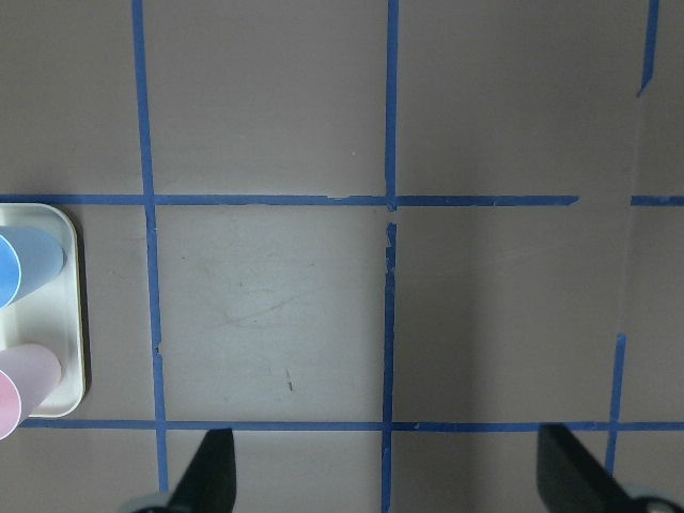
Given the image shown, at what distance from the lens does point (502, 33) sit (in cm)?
47.0

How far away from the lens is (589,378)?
0.522 metres

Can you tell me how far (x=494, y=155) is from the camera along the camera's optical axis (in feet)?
1.598

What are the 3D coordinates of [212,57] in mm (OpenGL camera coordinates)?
(-127, 193, -473)

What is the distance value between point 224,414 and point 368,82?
0.370 m

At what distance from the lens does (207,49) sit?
472mm

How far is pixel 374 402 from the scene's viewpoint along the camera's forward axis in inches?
20.68

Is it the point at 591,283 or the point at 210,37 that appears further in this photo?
the point at 591,283

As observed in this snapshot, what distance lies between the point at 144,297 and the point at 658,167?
0.532 metres

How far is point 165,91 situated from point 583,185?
41.9cm

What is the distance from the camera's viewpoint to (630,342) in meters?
0.516

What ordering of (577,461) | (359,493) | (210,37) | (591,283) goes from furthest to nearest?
(359,493) > (591,283) > (210,37) > (577,461)

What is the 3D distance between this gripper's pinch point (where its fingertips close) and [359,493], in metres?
0.429

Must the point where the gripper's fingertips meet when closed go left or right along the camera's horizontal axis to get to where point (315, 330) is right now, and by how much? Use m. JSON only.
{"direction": "left", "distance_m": 0.042}

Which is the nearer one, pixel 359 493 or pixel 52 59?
pixel 52 59

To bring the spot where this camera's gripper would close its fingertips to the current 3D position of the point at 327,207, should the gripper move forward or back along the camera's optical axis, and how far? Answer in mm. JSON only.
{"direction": "forward", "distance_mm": 334}

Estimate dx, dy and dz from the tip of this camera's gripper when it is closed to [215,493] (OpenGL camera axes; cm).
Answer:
(-4.5, -0.1, 3.6)

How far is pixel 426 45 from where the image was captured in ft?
1.547

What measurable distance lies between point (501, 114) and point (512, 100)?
16 mm

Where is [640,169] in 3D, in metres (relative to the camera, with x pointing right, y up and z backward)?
(0.293, 0.088, -0.489)

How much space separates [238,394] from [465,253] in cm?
27.8

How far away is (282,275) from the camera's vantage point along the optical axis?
50.5 centimetres

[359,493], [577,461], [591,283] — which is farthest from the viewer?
[359,493]

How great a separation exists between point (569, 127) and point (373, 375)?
0.316 metres

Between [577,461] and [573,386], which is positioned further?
[573,386]

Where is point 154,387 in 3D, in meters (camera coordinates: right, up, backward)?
(-0.201, -0.136, -0.523)

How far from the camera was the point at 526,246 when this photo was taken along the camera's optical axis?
1.642 feet
